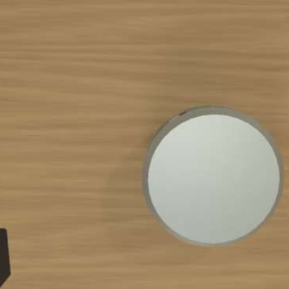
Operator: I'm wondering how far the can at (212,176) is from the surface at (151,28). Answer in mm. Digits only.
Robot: 101
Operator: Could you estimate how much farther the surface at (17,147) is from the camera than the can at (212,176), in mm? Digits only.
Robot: 41
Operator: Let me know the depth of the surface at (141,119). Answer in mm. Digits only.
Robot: 268
